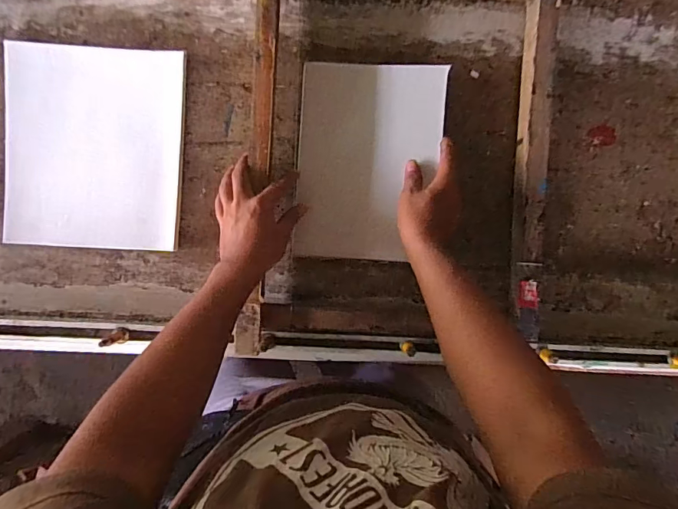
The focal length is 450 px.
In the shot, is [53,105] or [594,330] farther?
[594,330]

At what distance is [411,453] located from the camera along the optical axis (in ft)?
1.316

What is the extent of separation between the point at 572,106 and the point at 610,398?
1.212 metres

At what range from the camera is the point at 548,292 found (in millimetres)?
647

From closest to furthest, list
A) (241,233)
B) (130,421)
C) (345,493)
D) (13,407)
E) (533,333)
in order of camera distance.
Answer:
1. (345,493)
2. (130,421)
3. (241,233)
4. (533,333)
5. (13,407)

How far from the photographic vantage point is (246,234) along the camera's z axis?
542 mm

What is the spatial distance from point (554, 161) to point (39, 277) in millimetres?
746

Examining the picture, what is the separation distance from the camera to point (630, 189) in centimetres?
65.3

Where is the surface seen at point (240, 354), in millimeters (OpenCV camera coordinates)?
(-125, 127, 567)

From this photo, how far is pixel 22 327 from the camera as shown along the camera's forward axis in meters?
0.591

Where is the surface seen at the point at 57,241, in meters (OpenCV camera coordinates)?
(-0.377, -0.018, 0.602)

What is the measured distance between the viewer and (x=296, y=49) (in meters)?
0.626

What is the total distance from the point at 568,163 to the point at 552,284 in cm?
17.7

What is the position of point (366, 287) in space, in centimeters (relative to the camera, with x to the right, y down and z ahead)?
(3.9, 4.8, 64.1)

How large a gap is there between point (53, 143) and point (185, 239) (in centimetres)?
21.0

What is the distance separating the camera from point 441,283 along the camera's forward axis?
0.508 meters

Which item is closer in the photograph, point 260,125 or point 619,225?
point 260,125

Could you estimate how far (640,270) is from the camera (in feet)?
2.123

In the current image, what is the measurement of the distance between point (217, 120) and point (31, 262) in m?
0.320

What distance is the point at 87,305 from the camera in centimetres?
61.9

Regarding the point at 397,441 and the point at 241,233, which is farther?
the point at 241,233

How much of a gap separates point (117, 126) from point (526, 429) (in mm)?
599

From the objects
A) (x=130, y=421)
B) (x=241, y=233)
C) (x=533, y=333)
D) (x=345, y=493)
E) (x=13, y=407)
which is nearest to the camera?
(x=345, y=493)
